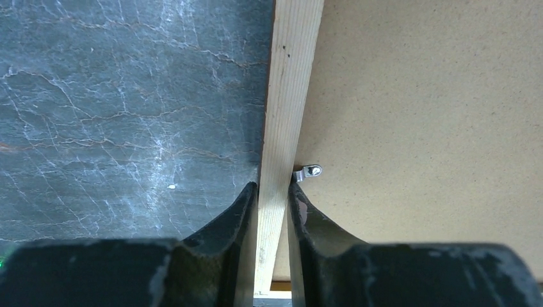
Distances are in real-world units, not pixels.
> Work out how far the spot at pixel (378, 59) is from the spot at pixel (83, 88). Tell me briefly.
About 12.5 centimeters, straight-line.
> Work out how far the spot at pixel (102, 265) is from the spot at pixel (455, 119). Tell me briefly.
About 14.4 centimeters, straight-line.
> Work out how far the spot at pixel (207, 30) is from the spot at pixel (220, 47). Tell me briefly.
About 0.8 centimeters, straight-line.
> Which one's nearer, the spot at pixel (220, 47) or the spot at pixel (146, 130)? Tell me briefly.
The spot at pixel (220, 47), I think.
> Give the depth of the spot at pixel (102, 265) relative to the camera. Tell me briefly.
The spot at pixel (102, 265) sits about 3.2 centimeters away.
